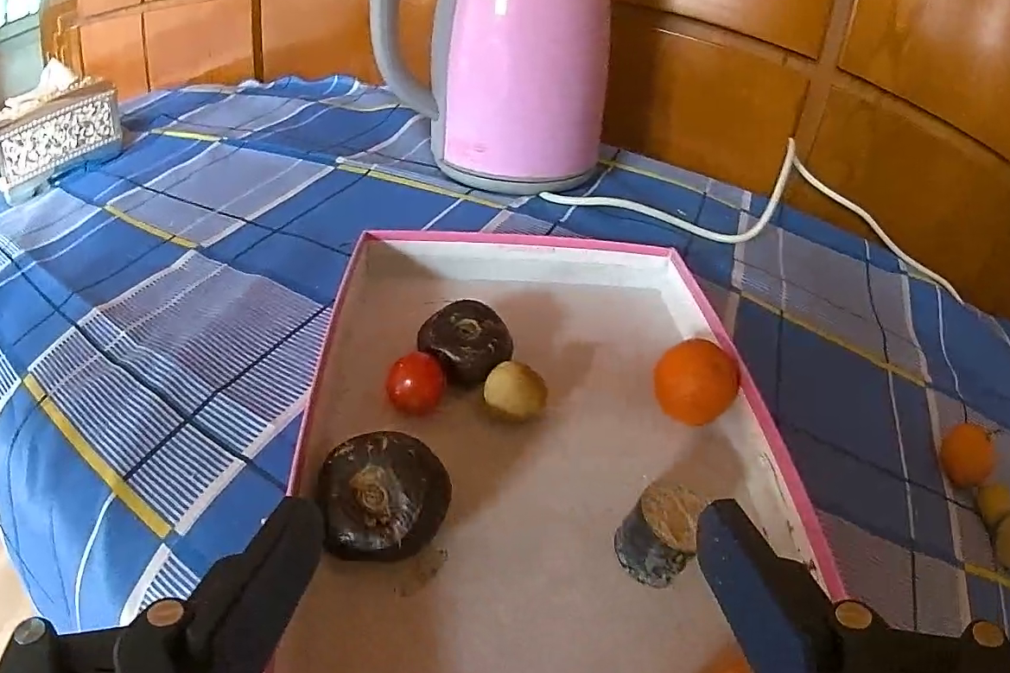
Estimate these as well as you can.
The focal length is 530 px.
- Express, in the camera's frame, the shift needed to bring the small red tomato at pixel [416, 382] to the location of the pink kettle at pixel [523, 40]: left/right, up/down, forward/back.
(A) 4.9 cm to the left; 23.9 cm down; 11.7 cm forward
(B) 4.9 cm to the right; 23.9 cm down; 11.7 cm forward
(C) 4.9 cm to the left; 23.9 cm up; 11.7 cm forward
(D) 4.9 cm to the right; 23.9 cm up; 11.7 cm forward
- (D) 4.9 cm to the right; 23.9 cm up; 11.7 cm forward
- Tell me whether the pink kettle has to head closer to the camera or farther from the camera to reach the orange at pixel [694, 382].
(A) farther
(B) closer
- (B) closer
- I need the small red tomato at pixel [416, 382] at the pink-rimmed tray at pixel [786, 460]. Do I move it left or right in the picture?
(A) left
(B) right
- (B) right
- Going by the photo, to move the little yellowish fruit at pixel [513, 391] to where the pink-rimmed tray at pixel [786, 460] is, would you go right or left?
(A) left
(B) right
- (B) right
